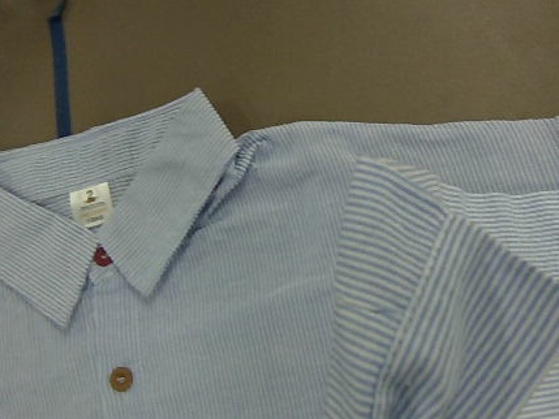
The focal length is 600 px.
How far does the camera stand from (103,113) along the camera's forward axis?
0.387 m

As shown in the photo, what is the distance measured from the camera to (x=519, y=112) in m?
0.321

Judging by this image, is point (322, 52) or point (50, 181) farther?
point (50, 181)

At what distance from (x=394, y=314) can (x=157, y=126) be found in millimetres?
245

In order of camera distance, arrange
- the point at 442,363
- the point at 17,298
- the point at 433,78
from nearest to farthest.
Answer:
the point at 442,363
the point at 433,78
the point at 17,298

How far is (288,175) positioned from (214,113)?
0.057m

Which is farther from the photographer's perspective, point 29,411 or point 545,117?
point 29,411

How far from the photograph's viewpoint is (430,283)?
6.61 inches

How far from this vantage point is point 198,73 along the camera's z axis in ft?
1.234

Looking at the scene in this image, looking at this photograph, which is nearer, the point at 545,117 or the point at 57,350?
the point at 545,117

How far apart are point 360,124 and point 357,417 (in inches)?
8.33

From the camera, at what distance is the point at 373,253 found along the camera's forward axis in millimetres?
176

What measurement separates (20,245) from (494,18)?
310 mm

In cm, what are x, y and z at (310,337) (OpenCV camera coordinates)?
(1.7, 6.8, 32.2)

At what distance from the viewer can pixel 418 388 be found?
0.158 meters

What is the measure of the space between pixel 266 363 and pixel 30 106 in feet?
0.751

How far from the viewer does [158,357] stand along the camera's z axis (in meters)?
0.341

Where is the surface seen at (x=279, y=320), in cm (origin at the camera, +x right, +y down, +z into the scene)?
(0.0, 6.0, 32.8)

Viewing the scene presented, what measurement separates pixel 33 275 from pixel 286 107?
0.592 feet

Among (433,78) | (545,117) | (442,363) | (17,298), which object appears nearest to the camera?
(442,363)

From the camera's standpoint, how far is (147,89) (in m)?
0.383

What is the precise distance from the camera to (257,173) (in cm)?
35.0

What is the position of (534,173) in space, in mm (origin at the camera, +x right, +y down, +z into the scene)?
(136, -19, 312)
